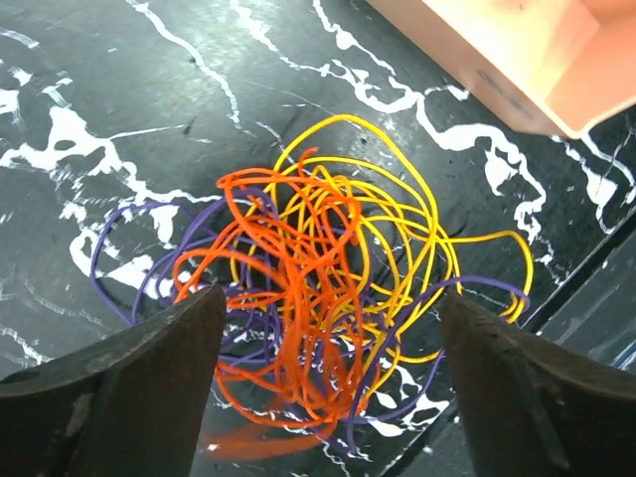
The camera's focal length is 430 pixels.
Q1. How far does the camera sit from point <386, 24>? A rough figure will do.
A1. Approximately 18 centimeters

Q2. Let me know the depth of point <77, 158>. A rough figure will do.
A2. Approximately 19 centimeters

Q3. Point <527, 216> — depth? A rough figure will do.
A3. Approximately 22 centimeters

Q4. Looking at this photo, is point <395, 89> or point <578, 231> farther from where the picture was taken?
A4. Point <578, 231>

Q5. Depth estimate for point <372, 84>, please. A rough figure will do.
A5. Approximately 19 centimeters

